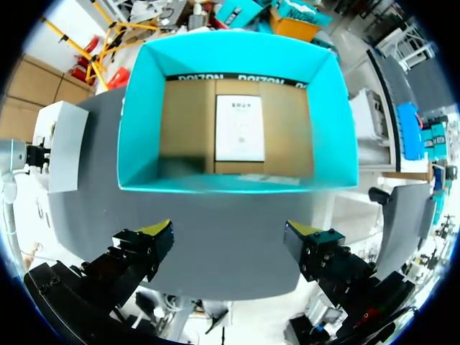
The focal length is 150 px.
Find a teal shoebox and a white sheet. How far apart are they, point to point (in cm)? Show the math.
Teal shoebox: pixel (237, 50), depth ≈ 24.0 cm
White sheet: pixel (238, 129), depth ≈ 34.7 cm
Offset in the image plane ≈ 14.8 cm
Depth offset = 34.7 - 24.0 = 10.7 cm
Total distance = √(offset in the image plane² + depth offset²) = √(14.8² + 10.7²) = 18.3 cm
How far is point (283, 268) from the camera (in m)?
0.35
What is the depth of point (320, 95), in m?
0.28
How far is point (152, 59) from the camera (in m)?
0.24
